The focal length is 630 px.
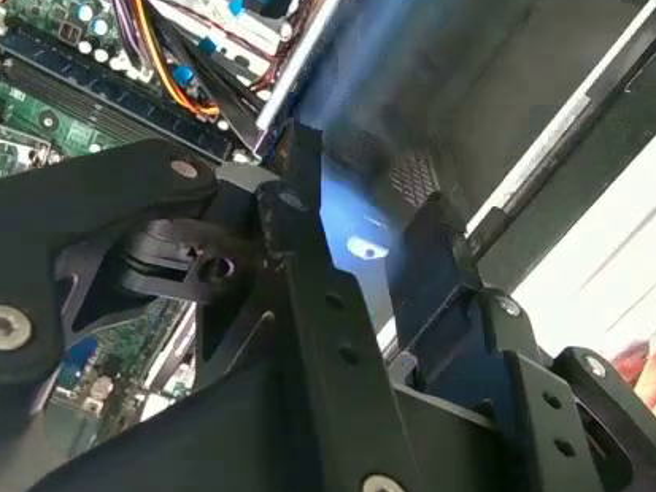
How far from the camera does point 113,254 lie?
0.327 feet

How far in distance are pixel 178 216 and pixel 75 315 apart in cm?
2.2

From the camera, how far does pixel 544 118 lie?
0.200 metres

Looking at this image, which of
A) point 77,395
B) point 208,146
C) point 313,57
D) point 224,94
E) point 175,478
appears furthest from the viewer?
point 77,395

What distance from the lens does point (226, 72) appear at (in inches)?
11.42

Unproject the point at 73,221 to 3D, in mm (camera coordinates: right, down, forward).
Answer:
(-36, -3, 88)

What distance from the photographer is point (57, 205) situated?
0.089 m

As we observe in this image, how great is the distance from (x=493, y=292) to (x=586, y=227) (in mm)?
309

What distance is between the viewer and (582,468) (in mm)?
86

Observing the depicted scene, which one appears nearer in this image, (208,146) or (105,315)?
(105,315)

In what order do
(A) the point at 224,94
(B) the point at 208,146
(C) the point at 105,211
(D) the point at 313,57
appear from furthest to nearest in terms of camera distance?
(B) the point at 208,146 → (A) the point at 224,94 → (D) the point at 313,57 → (C) the point at 105,211

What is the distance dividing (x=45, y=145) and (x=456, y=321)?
313 mm

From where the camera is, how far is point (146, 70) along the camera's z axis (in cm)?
31.7

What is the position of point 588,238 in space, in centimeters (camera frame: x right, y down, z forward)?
(16.9, -0.5, 40.9)

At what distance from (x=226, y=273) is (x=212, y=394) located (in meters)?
0.038

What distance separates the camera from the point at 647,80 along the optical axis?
0.589 feet

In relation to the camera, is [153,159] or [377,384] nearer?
[377,384]

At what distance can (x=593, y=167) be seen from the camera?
0.194 metres

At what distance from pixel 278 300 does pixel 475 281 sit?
5.2 cm

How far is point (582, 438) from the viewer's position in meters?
0.091

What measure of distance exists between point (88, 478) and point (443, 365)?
2.93 inches

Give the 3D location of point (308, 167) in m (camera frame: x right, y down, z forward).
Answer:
(-0.004, -0.017, 0.133)
